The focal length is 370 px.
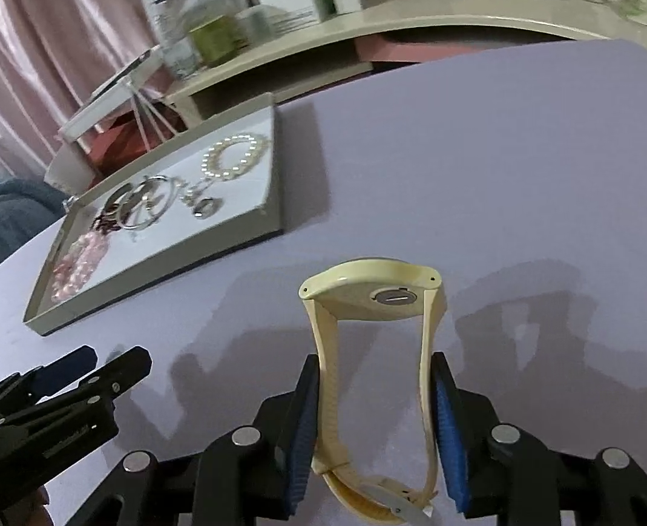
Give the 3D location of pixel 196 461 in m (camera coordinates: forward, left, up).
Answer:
(0.074, 0.031, -0.045)

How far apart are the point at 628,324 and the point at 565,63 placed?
0.949 ft

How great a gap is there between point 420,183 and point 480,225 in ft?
0.179

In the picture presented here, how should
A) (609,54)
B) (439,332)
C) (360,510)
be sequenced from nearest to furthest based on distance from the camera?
(360,510) < (439,332) < (609,54)

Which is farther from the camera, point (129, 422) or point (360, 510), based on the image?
point (129, 422)

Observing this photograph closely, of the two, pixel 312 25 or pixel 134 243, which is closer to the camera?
pixel 134 243

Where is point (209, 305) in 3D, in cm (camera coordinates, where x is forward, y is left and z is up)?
(23.2, 7.4, -2.7)

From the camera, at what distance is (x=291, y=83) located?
26.99 inches

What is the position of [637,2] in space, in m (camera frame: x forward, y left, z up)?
(0.348, -0.517, 0.470)

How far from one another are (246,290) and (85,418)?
126mm

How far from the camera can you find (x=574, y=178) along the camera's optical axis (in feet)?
0.626

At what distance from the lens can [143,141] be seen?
2.369 feet

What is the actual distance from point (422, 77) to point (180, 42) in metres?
0.545

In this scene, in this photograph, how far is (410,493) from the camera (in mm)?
104

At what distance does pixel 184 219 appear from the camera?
1.009ft

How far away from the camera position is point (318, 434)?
0.102 m

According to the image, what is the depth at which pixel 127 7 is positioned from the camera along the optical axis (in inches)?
28.84

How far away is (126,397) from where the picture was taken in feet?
0.696

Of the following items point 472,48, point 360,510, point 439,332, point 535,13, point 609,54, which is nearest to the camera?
point 360,510

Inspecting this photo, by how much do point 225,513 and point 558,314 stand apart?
0.525 feet

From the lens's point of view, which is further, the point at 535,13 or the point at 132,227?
the point at 535,13

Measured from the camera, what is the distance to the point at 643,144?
18.5 centimetres

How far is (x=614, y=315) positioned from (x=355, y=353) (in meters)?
0.129
